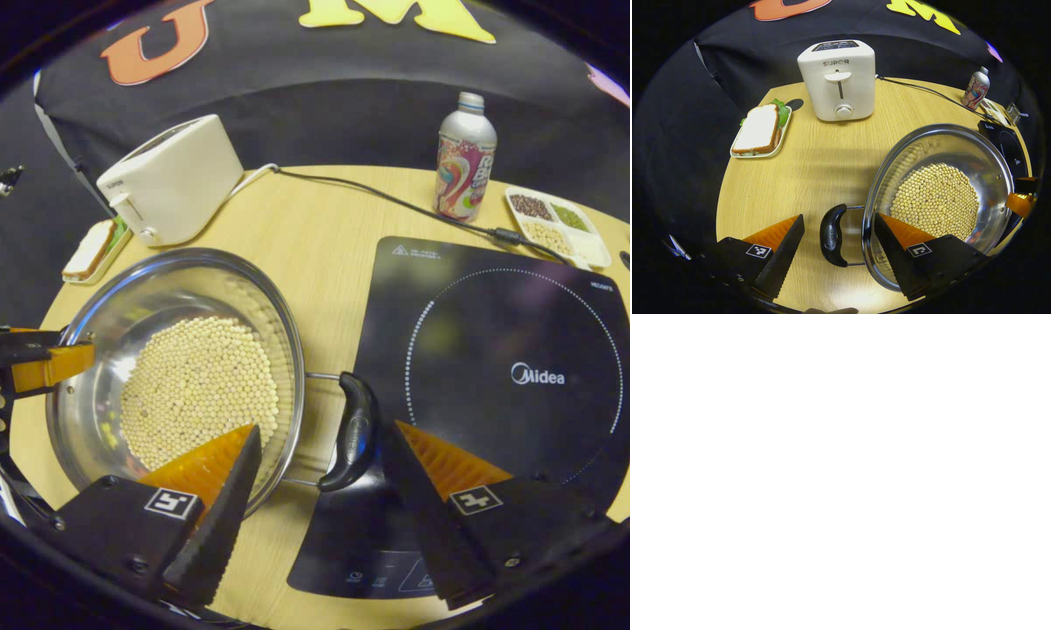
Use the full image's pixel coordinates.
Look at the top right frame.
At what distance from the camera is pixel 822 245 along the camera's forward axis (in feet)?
0.339

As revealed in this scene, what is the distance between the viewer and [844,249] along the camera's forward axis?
0.515ft

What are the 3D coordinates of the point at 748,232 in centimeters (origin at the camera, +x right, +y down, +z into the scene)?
(-16.8, 15.3, 17.3)

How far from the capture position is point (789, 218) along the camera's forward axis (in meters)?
0.127

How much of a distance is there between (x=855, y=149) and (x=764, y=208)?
0.646ft

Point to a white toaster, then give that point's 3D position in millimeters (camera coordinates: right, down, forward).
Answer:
[838,78], at (-5, -130, 175)

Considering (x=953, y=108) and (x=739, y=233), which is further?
(x=953, y=108)

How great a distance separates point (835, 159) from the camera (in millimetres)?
235

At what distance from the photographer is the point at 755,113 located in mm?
272

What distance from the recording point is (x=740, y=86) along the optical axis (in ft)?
1.324

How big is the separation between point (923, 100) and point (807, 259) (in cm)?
46.5

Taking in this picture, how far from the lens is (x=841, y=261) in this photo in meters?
0.098

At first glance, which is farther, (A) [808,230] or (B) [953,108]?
(B) [953,108]

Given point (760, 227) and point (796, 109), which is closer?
point (760, 227)

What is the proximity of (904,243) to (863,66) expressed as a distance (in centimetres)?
24.1

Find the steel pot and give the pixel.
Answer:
(992, 174)

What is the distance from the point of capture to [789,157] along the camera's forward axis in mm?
247

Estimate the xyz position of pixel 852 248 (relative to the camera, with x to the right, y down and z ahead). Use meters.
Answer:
(0.014, 0.147, 0.157)

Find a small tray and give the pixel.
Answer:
(763, 155)

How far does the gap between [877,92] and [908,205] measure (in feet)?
1.042

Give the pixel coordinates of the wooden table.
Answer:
(825, 148)
